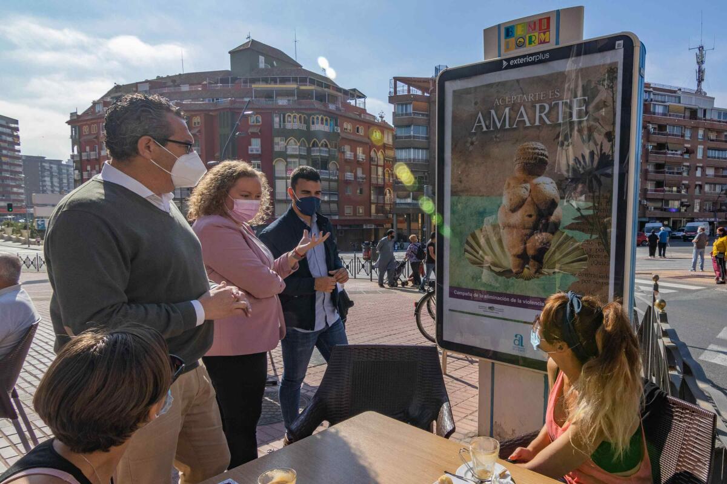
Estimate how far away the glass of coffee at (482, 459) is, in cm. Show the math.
Edges: (480, 436), (480, 482)
Actual size ≈ 16.3 cm
Size in the image = 482 - 436 = 46 px
Focal length ≈ 430 px
Distance = focal length × actual size / size in the image = 430 × 16.3 / 46 = 152.4 cm
